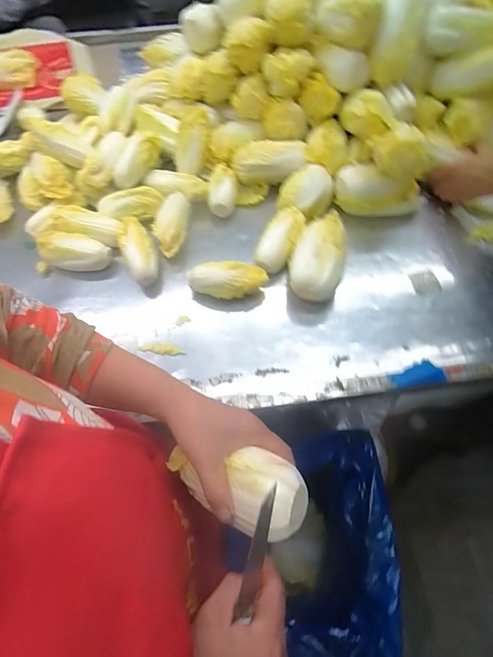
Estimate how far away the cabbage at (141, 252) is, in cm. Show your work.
Edge pixels: (124, 219), (153, 284)
True span ≈ 11.2 cm
Span in pixels = sqrt((153 - 124)^2 + (284 - 219)^2) = 71 px
Focal length ≈ 350 px
Distance from the camera = focal length * true span / span in pixels = 350 * 11.2 / 71 = 55.2 cm
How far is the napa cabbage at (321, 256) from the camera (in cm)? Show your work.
Edge pixels: (334, 210), (302, 300)
True span ≈ 14.9 cm
Span in pixels = sqrt((334 - 302)^2 + (300 - 210)^2) = 96 px
Distance from the camera = focal length * true span / span in pixels = 350 * 14.9 / 96 = 54.3 cm
